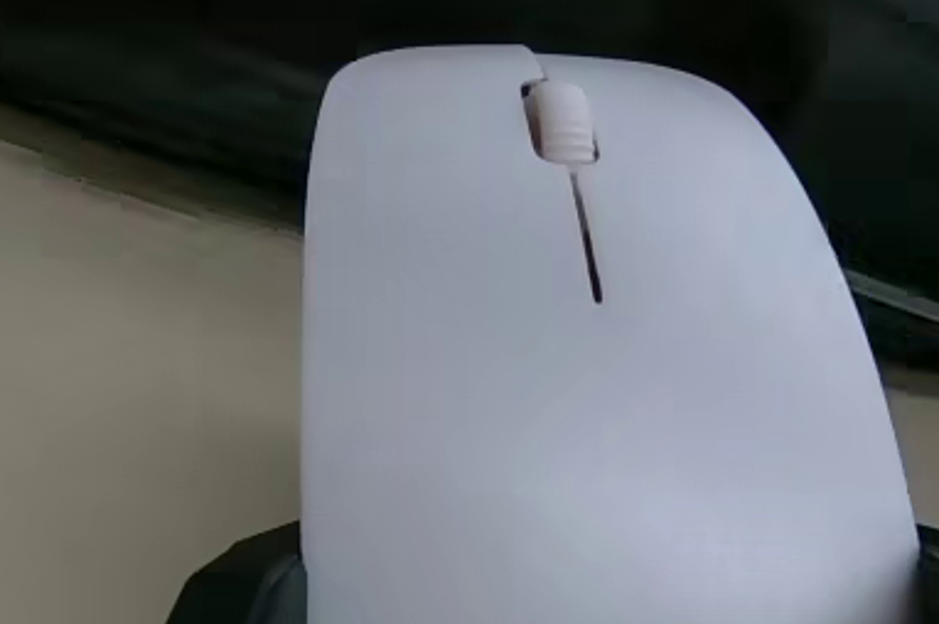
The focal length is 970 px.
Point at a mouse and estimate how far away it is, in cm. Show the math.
Position in the image: (608, 539)
Edge pixels: (304, 523), (908, 496)
Size in pixels = √((908 - 304)² + (523 - 496)²) = 605 px
True size ≈ 5.5 cm
Depth = focal length · true size / size in pixels = 970 · 5.5 / 605 = 8.8 cm
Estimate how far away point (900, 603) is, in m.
0.09
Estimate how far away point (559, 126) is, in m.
0.11
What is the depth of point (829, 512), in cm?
8.7
